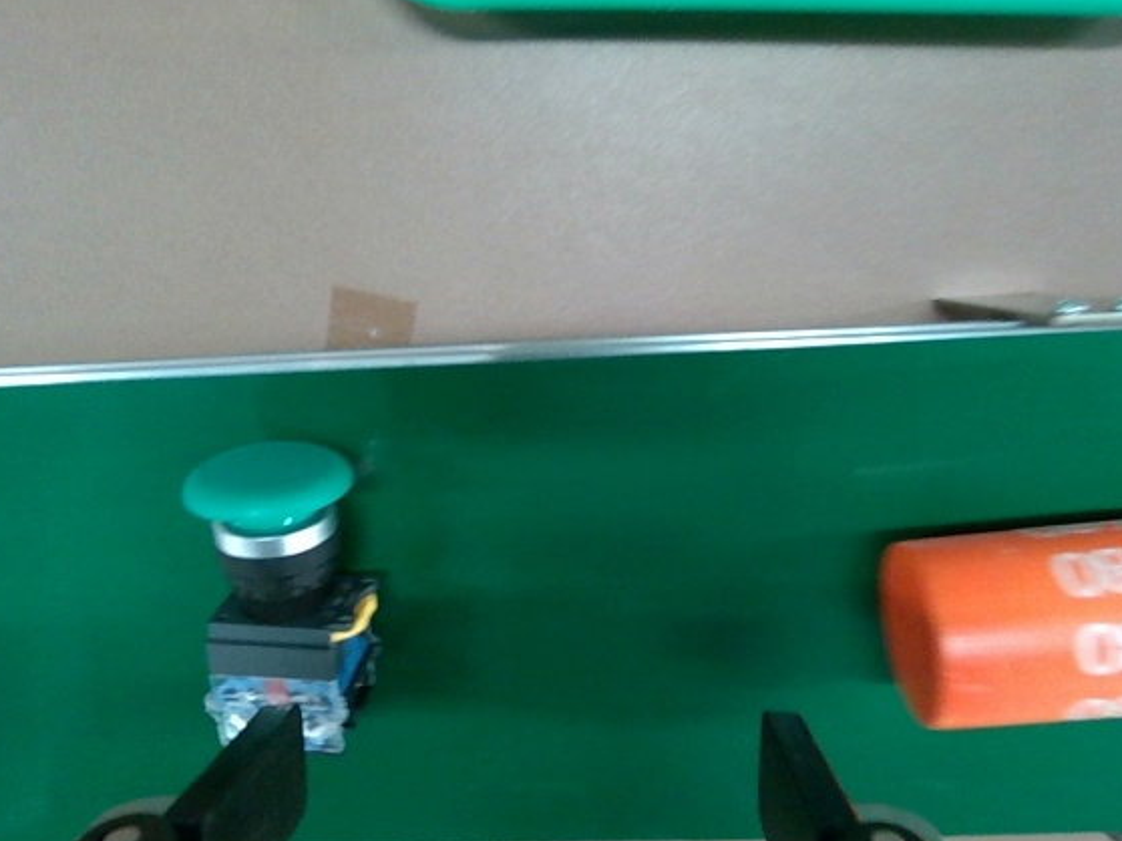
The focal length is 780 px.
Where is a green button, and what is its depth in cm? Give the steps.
Position in the image: (270, 485)
Edge pixels: (183, 487), (348, 487)
Span in pixels = 348 - 183 = 165 px
True span ≈ 3.9 cm
Depth = focal length × true span / span in pixels = 780 × 3.9 / 165 = 18.4 cm
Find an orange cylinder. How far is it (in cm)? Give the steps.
Position in the image: (1096, 620)
Edge pixels: (1052, 528), (1064, 719)
Span in pixels = √((1064 - 1052)² + (719 - 528)²) = 191 px
True span ≈ 4.5 cm
Depth = focal length × true span / span in pixels = 780 × 4.5 / 191 = 18.4 cm
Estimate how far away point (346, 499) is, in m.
0.20
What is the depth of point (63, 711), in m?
0.22
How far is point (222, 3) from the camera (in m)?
0.24
